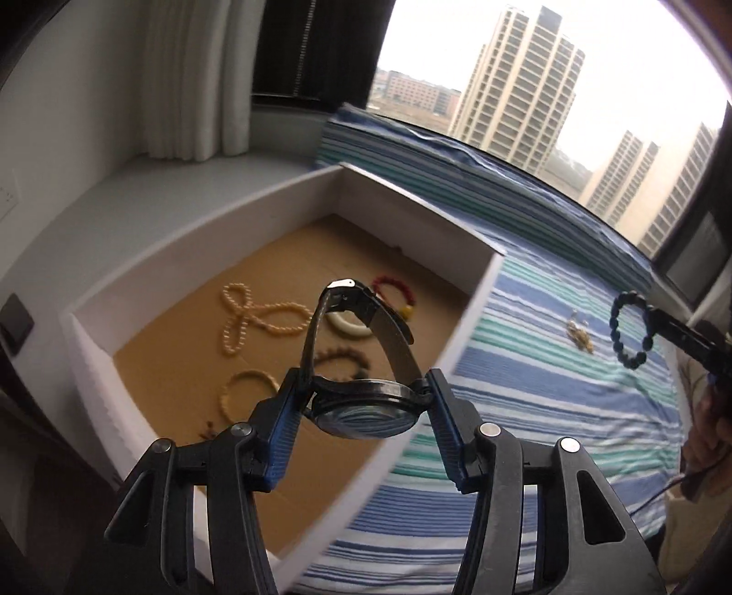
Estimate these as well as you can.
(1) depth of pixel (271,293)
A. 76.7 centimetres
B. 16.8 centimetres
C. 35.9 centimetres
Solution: C
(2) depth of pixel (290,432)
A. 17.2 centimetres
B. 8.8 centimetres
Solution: B
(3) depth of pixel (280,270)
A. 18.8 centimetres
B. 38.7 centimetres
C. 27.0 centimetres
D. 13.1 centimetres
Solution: B
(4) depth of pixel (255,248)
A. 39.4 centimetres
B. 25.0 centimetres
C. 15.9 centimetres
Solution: A
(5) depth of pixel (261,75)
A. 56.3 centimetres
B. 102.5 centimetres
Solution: A
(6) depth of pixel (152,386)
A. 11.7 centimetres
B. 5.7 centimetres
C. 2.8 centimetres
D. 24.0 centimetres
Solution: D
